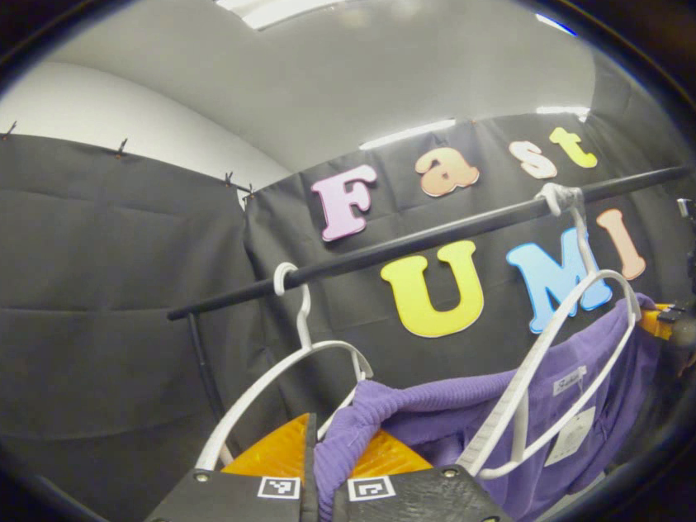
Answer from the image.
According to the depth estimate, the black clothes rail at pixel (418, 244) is 20.6 centimeters from the camera.
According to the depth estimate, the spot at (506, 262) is 74.6 centimeters from the camera.
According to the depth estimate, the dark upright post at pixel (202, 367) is 27.7 centimeters from the camera.
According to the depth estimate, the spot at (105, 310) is 44.9 centimeters from the camera.
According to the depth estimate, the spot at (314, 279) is 23.5 centimeters from the camera.
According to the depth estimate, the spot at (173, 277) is 69.2 centimeters from the camera.
